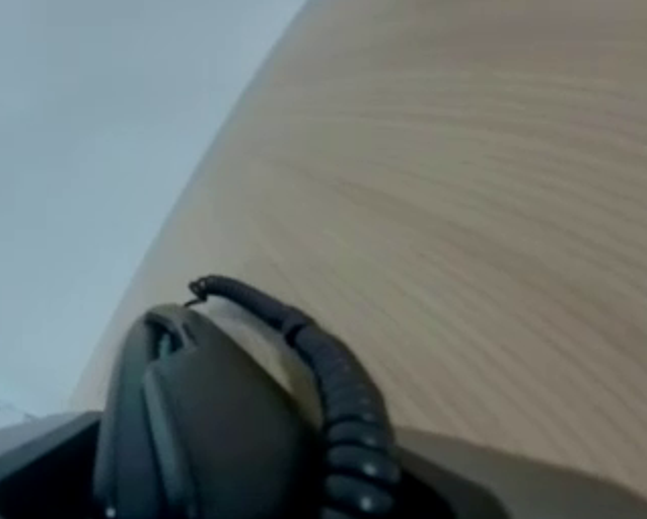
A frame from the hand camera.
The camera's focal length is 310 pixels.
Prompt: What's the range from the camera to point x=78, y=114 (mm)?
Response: Approximately 339 millimeters.

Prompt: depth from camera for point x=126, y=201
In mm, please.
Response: It's 430 millimeters away.

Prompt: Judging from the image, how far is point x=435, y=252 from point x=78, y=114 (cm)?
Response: 50.6 centimeters or so.

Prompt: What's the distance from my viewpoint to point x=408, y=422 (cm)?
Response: I'd estimate 9.4 centimeters.

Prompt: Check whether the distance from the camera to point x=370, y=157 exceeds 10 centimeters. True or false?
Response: True

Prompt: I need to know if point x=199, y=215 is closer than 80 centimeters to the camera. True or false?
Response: True

